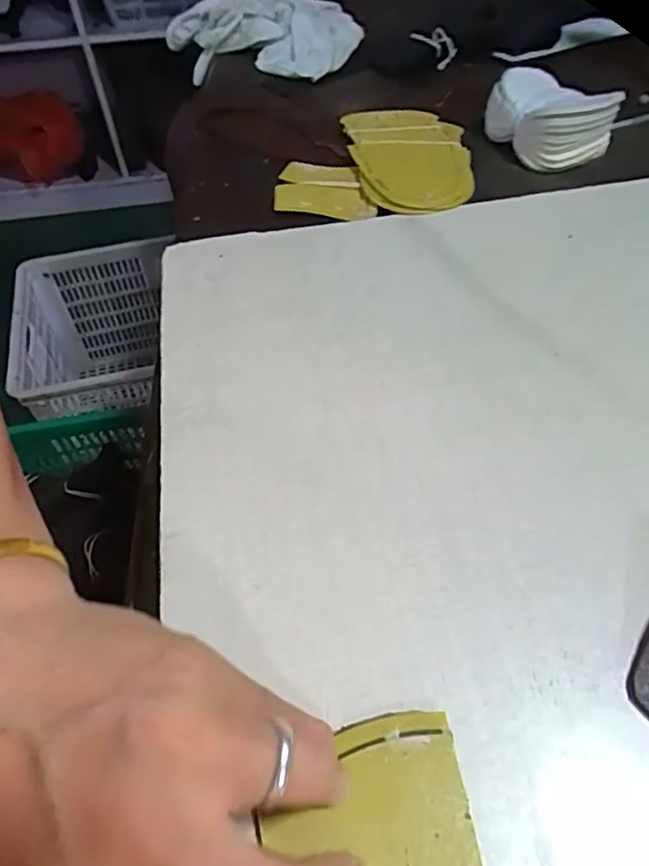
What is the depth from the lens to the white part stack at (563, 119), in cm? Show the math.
Edge pixels: (486, 106), (610, 140)
Actual size across the line of sight ≈ 11.7 cm
Apparent size = sqrt((610 - 486)^2 + (140 - 106)^2) = 129 px
Focal length ≈ 570 px
Depth = focal length * actual size / apparent size = 570 * 11.7 / 129 = 51.7 cm
